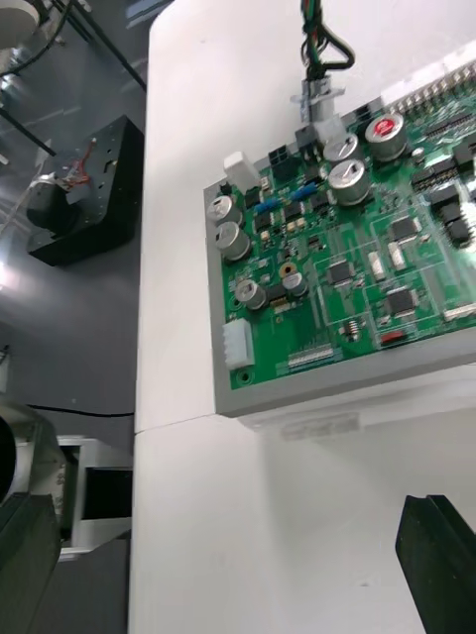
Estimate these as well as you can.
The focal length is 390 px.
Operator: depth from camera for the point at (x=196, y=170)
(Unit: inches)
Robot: 21.9
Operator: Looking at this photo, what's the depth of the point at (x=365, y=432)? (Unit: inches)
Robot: 12.1
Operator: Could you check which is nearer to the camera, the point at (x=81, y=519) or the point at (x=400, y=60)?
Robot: point at (x=400, y=60)
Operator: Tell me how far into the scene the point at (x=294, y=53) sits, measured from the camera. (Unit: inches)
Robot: 21.7
